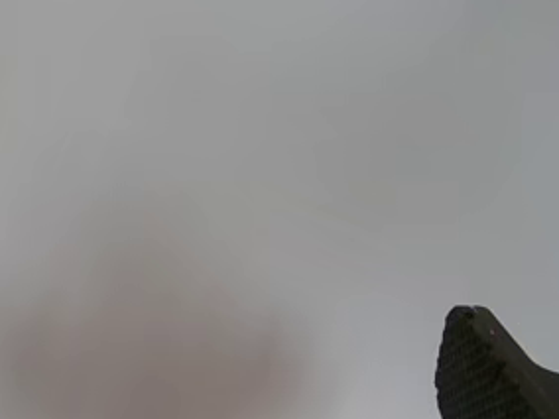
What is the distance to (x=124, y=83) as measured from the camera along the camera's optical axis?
1.372ft

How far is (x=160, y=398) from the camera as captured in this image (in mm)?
397

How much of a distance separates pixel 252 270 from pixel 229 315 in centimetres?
2.4

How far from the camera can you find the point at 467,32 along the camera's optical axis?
17.90 inches

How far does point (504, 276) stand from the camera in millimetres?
440

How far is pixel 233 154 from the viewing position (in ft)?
1.39

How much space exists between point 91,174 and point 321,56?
4.99 inches

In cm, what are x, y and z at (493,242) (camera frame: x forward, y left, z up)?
(44.1, -9.9, -1.7)

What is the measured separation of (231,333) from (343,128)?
0.11m

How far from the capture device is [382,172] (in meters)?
0.43

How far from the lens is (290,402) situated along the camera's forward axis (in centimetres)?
41.1

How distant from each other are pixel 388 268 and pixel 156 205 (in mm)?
115

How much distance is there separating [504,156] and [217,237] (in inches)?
5.70

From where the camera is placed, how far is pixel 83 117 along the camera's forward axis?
16.17 inches

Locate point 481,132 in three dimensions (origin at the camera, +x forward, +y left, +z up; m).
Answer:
(0.447, -0.094, 0.036)

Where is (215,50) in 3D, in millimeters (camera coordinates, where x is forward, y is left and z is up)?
(430, 33, 78)

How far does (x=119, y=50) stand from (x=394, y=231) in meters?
0.16

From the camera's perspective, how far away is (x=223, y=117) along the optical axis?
425 millimetres
